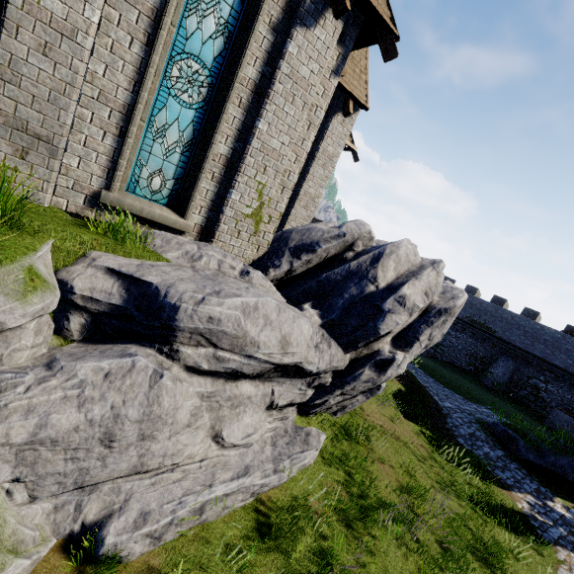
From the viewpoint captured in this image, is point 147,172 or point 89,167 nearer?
point 89,167

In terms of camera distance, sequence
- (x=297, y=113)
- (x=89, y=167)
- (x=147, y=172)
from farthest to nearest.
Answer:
(x=297, y=113) → (x=147, y=172) → (x=89, y=167)

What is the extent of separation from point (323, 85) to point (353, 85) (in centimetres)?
415

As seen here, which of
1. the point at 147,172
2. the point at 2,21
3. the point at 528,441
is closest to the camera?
the point at 2,21

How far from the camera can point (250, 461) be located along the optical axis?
220 inches

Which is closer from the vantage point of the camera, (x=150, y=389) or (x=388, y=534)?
(x=150, y=389)

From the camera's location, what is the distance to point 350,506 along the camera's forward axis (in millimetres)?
6643

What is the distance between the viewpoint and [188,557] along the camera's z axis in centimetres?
445

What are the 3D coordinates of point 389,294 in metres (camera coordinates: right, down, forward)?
(2.38, 0.19, 7.43)

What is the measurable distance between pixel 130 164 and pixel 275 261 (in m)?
3.59

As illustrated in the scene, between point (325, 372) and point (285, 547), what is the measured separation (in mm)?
3189

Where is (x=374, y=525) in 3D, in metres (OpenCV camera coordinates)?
(1.92, 5.24, 6.90)

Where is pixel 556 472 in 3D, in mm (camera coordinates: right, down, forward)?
(11620, 8032, 13822)

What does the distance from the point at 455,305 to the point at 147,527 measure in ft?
26.2

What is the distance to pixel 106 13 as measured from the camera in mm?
4800

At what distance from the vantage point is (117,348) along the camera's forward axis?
14.1 ft

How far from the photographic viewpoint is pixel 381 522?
691cm

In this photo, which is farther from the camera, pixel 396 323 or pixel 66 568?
pixel 396 323

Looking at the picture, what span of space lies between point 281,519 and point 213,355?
3297 mm

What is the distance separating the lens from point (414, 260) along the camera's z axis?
839cm

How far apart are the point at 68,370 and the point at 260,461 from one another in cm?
370

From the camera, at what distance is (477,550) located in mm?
8070

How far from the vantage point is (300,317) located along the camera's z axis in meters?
6.06
